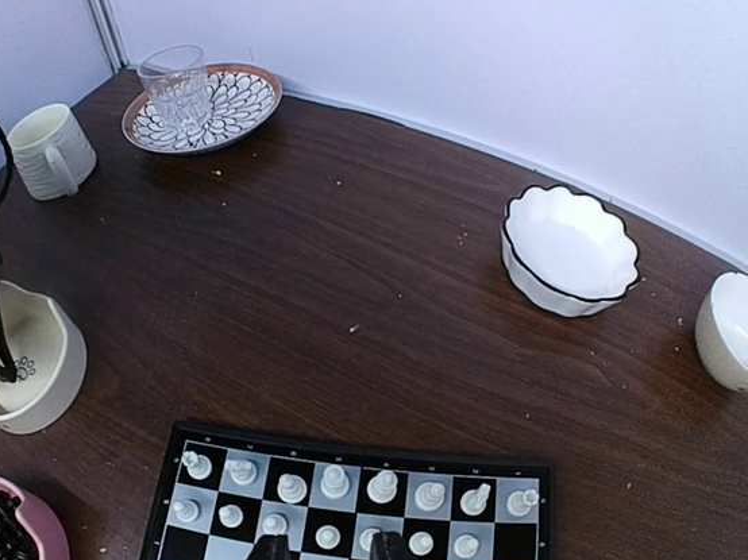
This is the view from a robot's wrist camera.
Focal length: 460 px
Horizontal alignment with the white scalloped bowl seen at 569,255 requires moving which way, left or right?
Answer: Right
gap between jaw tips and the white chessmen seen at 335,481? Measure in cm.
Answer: 20.1 centimetres
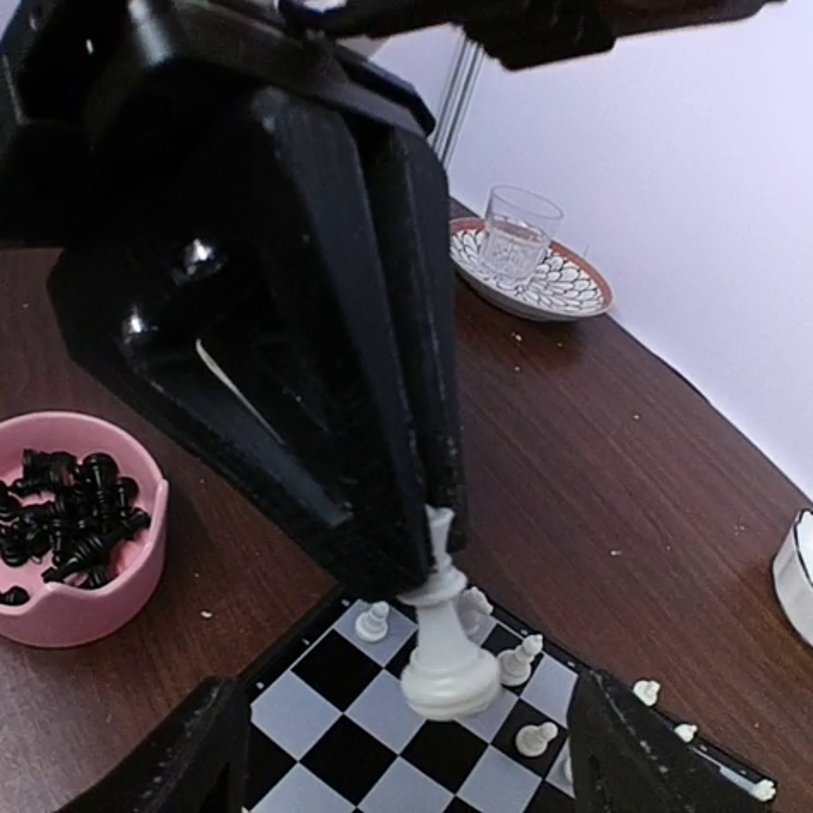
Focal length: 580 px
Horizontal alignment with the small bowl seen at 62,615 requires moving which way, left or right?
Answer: Left
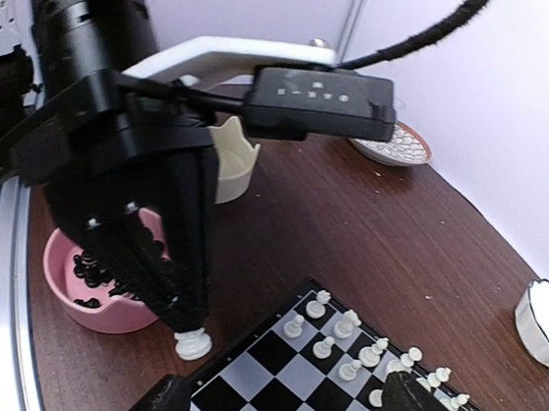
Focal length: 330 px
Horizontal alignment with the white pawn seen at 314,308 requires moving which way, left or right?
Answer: Right
